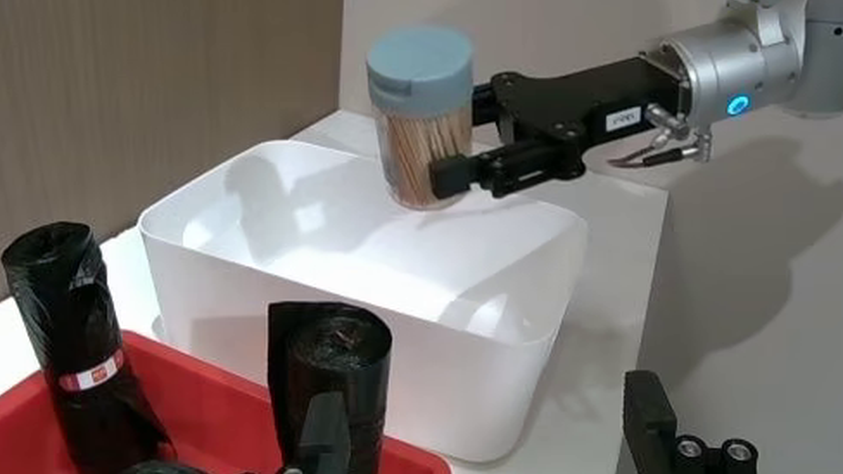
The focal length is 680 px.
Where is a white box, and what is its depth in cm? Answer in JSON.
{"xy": [294, 220], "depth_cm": 63.7}
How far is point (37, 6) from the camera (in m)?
0.515
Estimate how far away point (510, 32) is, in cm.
89.6
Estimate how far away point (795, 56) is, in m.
0.385
